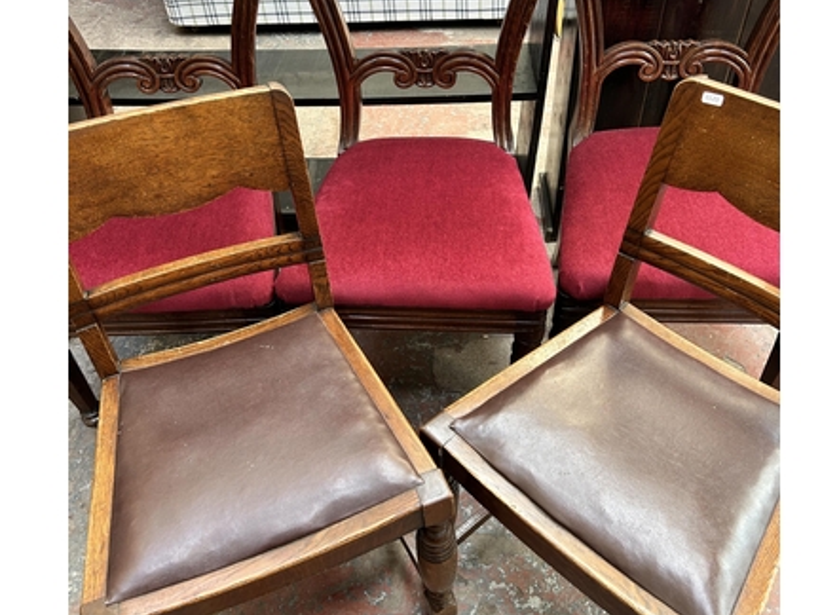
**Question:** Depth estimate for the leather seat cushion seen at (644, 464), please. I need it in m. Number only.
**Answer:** 1.089

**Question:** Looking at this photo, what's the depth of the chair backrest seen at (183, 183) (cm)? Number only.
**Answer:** 115.9

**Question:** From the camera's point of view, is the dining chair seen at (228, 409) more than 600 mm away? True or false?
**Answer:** true

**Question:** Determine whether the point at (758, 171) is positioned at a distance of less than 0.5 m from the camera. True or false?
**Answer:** false

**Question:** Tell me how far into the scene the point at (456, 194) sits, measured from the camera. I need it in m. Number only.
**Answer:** 1.484

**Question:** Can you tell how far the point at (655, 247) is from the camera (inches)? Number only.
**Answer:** 48.5

